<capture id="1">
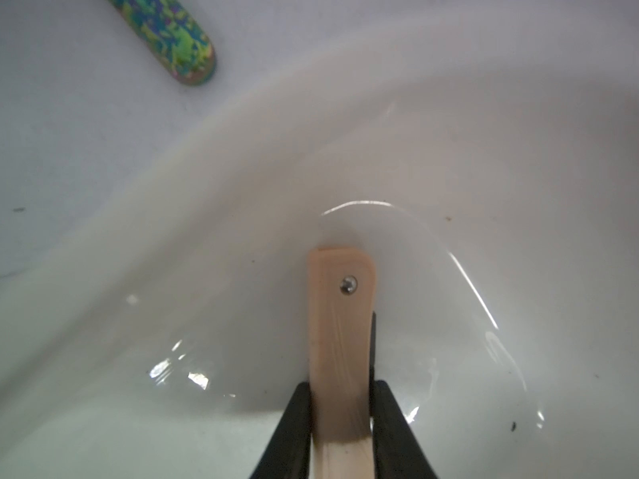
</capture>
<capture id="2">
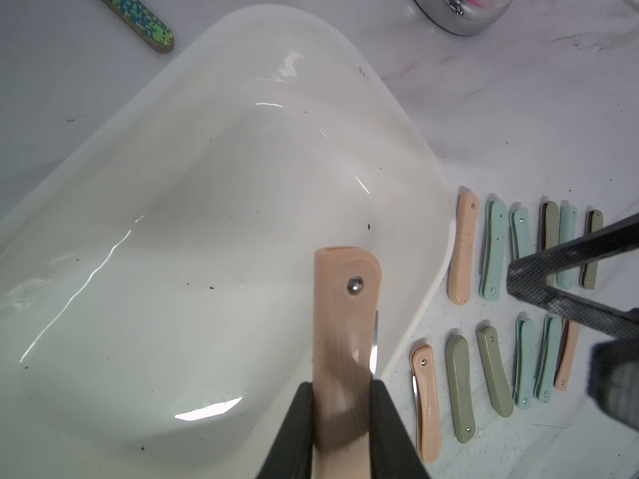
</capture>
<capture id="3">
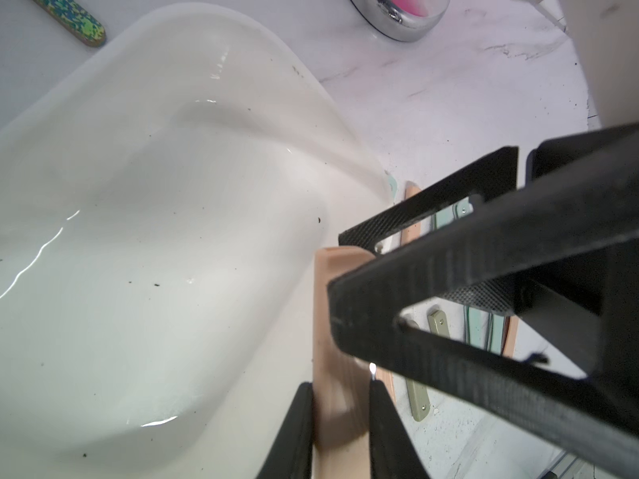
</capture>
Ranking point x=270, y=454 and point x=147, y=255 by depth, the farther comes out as point x=147, y=255.
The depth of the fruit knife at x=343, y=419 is 3.0 in.
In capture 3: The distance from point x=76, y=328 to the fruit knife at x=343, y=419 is 6.1 in.
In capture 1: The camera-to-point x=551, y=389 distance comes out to 4.1 in.
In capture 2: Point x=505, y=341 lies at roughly 11.5 in from the camera.
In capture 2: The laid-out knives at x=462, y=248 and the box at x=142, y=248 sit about 9.8 in from each other.
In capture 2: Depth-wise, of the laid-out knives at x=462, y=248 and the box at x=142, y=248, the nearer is the box.
